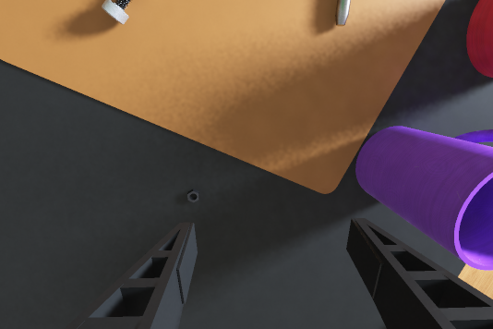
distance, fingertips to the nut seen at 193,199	12.7 cm
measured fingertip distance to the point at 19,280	25.3 cm
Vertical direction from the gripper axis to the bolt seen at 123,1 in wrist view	up
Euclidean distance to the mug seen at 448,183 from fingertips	11.6 cm
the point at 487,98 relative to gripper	right: 21.7 cm, then up: 3.2 cm, then forward: 14.8 cm
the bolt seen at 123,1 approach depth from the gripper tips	10.6 cm
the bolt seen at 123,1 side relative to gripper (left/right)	left
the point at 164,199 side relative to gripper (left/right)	left
